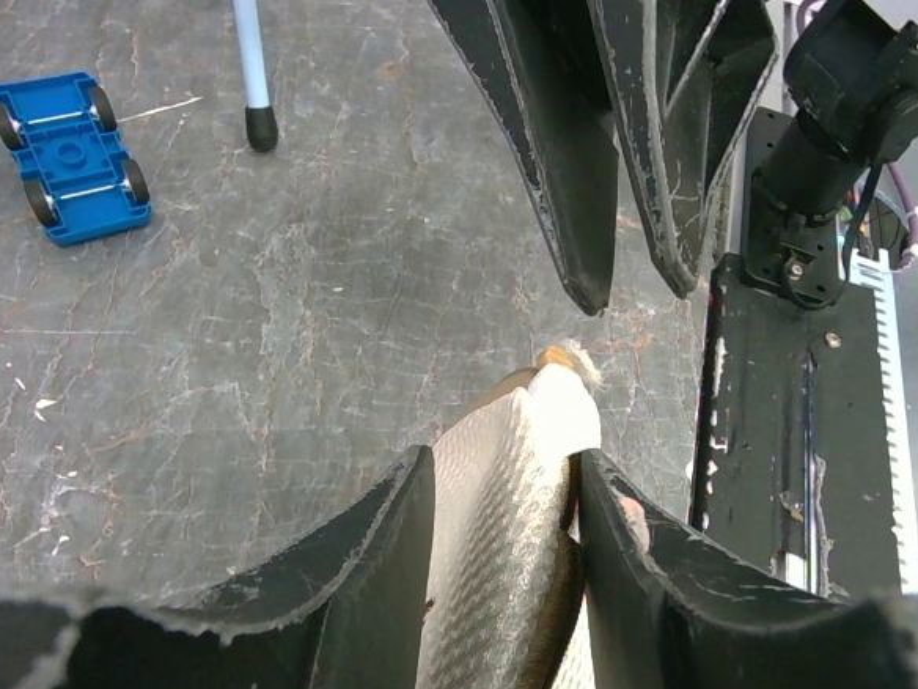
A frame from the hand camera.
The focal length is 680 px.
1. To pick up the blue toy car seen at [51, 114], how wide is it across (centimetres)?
6 cm
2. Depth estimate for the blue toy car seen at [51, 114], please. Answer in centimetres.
38 cm
